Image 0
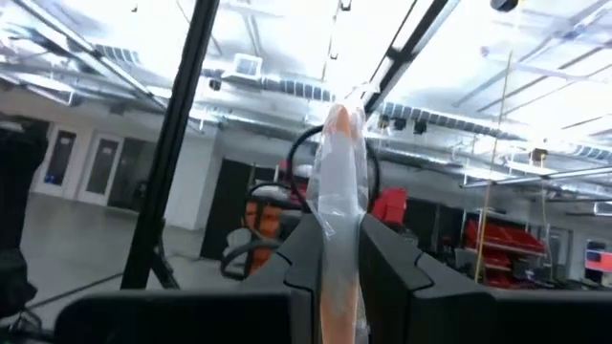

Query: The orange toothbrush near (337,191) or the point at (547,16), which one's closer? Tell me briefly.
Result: Closer: the orange toothbrush near (337,191)
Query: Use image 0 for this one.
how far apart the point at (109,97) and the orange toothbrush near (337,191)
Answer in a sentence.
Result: The distance is about 5.94 m.
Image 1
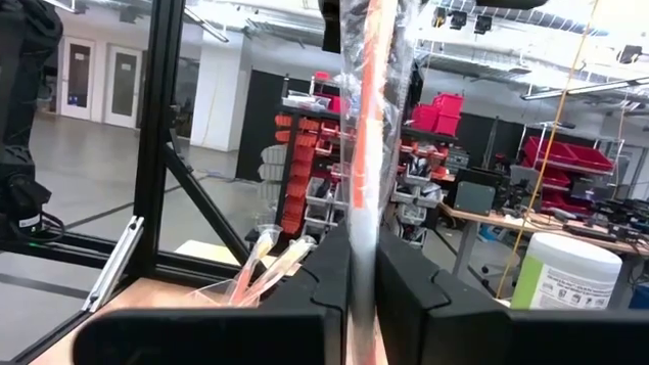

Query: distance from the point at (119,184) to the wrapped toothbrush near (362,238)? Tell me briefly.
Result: Roughly 4.13 m in a straight line.
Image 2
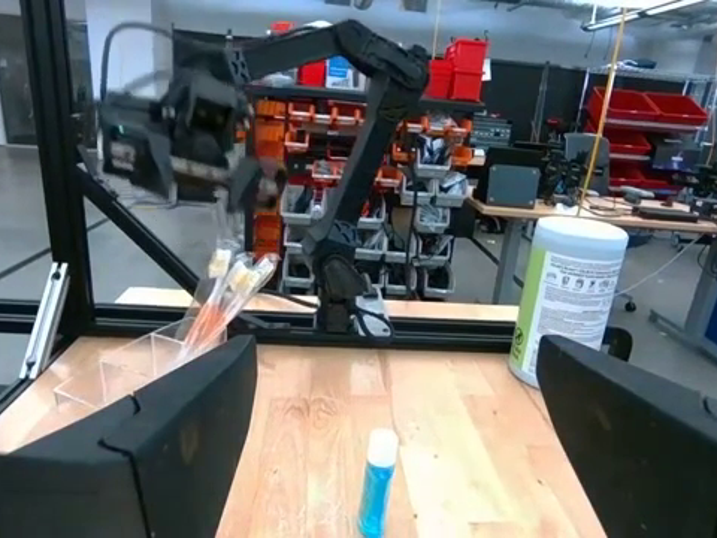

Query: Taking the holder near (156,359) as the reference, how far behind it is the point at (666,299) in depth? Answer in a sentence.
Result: That's about 2.90 m.
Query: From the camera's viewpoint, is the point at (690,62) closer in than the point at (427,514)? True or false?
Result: False
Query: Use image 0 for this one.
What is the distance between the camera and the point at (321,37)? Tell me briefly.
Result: Close to 3.19 m.
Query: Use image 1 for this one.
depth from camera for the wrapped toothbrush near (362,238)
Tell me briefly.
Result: Approximately 0.09 m.
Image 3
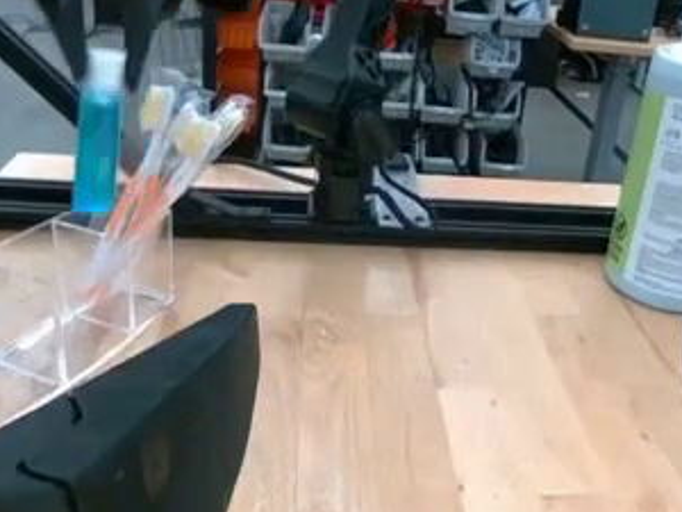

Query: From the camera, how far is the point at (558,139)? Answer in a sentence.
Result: Its depth is about 3.48 m.
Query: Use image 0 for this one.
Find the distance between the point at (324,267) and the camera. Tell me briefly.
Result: About 0.09 m from the camera.
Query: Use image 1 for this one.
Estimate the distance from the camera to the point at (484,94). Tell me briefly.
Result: Close to 4.77 m.
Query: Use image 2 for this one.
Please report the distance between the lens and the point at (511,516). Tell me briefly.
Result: Depth: 0.42 m.
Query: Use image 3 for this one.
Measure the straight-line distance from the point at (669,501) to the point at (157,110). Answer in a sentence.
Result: They're about 0.39 m apart.
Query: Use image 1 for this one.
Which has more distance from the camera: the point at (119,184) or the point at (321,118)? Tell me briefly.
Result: Looks like the point at (119,184).
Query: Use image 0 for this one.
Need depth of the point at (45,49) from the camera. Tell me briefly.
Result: Estimated at 4.03 m.
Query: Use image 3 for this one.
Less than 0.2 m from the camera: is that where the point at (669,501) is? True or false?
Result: False
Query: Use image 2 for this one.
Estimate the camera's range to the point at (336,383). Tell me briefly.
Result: About 0.61 m from the camera.
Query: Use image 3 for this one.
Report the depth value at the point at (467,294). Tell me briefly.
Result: Roughly 0.63 m.
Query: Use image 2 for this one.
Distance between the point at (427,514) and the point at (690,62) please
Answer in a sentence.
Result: The distance is about 6.10 m.
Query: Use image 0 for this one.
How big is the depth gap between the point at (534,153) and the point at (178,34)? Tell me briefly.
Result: About 1.03 m.
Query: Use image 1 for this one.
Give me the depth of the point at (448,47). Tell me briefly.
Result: Looks like 4.38 m.
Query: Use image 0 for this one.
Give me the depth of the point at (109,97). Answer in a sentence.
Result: The point at (109,97) sits about 4.94 m away.
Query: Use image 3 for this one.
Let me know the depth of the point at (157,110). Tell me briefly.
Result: 0.47 m, roughly.
